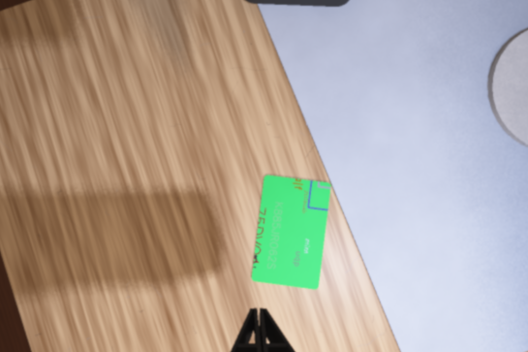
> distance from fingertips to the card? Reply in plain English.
The gap from the gripper tips to the card is around 10.3 cm.
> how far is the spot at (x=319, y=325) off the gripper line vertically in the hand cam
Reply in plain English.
The vertical component of the spot at (x=319, y=325)'s offset from the gripper axis, in the wrist image, is 8.0 cm down.
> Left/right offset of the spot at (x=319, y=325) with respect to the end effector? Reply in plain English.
Compared with the fingertips, the spot at (x=319, y=325) sits off to the side by 5.6 cm right.
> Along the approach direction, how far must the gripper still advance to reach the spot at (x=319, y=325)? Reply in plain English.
The approach depth from the fingertips to the spot at (x=319, y=325) is about 7.1 cm.
